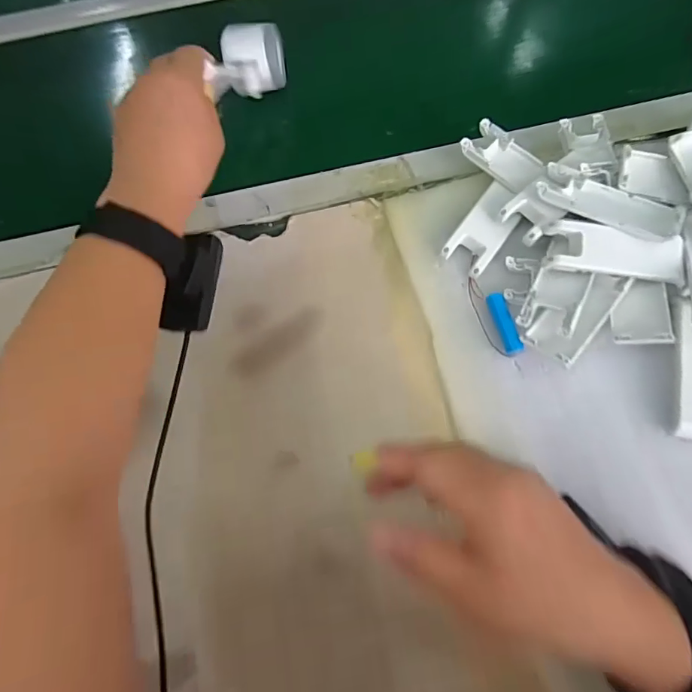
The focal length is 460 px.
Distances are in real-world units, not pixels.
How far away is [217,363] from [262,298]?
67mm

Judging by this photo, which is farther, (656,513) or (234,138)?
(234,138)

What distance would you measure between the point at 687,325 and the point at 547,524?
0.217 metres

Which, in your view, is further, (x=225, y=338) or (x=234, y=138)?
(x=234, y=138)

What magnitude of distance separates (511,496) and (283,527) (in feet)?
0.576

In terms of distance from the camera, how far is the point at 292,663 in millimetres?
310

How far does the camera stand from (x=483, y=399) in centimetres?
34.8

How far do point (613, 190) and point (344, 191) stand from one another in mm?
226

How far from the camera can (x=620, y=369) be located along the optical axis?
0.337 m

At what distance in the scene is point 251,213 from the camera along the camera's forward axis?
1.400ft

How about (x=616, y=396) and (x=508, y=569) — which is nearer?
(x=508, y=569)

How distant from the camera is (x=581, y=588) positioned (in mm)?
207

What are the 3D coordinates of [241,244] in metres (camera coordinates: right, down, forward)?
(-0.094, -0.093, 0.413)

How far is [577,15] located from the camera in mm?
1042

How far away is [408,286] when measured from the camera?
382 mm

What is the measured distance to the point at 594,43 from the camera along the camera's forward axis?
1042mm

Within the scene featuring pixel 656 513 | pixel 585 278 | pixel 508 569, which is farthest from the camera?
pixel 585 278

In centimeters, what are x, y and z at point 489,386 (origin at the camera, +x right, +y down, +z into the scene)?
(10.9, 2.9, 35.1)

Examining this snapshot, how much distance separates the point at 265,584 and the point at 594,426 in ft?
0.835

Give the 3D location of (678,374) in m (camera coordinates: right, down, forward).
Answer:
(0.239, 0.019, 0.326)

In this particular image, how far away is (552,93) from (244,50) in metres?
1.104

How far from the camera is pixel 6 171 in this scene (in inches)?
43.72

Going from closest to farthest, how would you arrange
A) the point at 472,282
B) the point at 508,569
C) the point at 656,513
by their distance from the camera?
1. the point at 508,569
2. the point at 656,513
3. the point at 472,282
